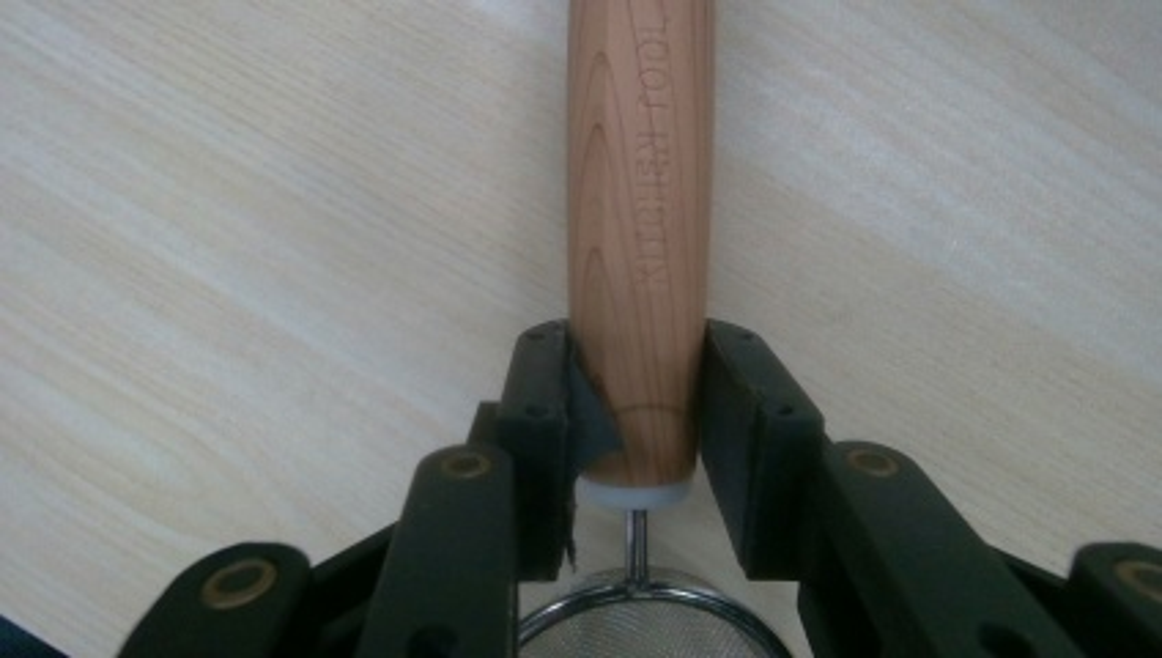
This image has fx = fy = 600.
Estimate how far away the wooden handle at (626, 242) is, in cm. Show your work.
Actual size ≈ 2.1 cm
Edges: (571, 242), (708, 242)
Size in pixels = 708 − 571 = 137 px
Distance = focal length × actual size / size in pixels = 600 × 2.1 / 137 = 9.2 cm
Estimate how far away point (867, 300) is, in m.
0.124
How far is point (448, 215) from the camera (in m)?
0.132
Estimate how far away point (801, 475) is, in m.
0.075
